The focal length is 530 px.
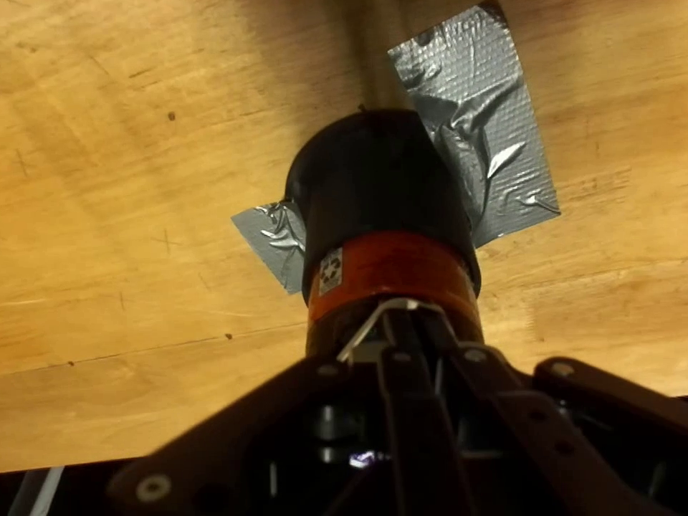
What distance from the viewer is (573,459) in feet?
0.284

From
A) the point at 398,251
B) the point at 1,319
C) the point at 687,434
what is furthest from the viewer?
the point at 1,319

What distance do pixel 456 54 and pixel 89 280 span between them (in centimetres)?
25.9

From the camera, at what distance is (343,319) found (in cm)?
18.0

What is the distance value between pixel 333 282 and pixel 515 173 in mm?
131

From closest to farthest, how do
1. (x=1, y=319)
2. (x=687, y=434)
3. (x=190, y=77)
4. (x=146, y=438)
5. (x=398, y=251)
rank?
(x=687, y=434)
(x=398, y=251)
(x=190, y=77)
(x=1, y=319)
(x=146, y=438)

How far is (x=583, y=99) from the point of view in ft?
0.814

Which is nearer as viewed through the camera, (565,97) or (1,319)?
(565,97)

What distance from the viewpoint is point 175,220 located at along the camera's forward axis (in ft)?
0.980

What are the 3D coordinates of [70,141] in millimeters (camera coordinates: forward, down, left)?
(261, -60, 140)

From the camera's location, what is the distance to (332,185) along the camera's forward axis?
0.783 ft

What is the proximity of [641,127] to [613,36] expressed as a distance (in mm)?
51

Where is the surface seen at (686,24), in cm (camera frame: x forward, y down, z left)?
(22.5, -9.6, -13.9)

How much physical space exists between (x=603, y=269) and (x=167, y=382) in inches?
12.90

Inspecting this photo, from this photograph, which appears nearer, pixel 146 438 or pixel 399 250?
pixel 399 250

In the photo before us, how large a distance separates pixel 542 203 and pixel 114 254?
25.1 cm

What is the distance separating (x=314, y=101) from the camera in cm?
24.7

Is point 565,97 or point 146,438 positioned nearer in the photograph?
point 565,97

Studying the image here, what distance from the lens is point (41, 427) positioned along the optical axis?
1.567ft

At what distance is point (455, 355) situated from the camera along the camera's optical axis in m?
0.132

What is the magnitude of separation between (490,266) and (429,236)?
12.7 cm

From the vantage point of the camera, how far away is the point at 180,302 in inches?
13.79

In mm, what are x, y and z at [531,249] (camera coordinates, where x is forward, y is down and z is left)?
(316, -5, -109)
